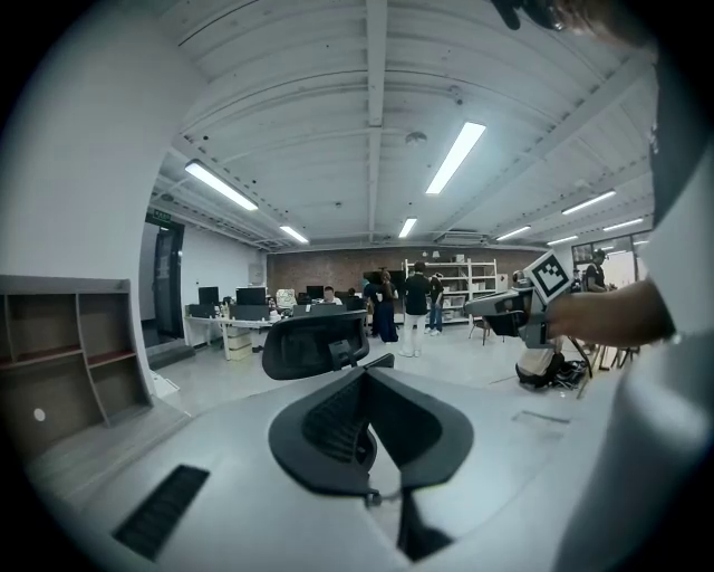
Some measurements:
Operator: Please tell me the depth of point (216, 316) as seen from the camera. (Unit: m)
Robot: 2.604 meters
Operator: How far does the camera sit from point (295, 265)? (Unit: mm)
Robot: 5204 millimeters
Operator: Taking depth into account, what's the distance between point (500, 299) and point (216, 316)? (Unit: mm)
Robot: 3811 millimeters
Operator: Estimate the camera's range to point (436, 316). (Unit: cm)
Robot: 403.9 centimeters
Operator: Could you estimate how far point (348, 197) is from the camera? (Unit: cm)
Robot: 296.0 centimeters
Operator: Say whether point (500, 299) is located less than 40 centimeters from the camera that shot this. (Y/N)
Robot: Y
